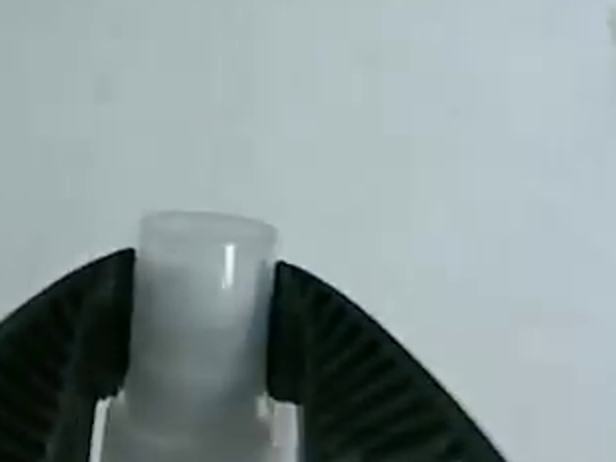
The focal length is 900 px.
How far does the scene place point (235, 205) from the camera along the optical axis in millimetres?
353

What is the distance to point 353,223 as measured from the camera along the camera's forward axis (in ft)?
1.210

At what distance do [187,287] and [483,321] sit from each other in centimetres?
26.3

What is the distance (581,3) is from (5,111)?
0.273 m

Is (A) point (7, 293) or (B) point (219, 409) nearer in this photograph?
(B) point (219, 409)

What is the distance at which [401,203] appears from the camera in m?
0.378

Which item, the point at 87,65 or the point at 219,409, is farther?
the point at 87,65

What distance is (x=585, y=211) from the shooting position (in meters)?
0.407

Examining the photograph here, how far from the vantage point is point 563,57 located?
42.4cm

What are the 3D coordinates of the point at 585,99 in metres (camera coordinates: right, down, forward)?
(0.127, -0.061, 0.422)

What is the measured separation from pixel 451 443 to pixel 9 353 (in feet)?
0.177

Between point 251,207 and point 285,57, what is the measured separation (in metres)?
0.068

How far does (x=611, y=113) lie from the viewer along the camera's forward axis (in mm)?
425

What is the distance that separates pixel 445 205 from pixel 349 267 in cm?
5.3

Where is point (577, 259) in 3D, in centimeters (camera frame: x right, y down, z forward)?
(11.5, 1.2, 40.0)

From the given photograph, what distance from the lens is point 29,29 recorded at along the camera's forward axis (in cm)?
34.2

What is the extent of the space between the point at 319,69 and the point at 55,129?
0.375 feet

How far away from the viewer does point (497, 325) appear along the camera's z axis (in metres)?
0.379

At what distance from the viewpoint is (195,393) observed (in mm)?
134

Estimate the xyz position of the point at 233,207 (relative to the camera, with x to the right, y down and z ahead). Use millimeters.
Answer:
(-29, -9, 353)
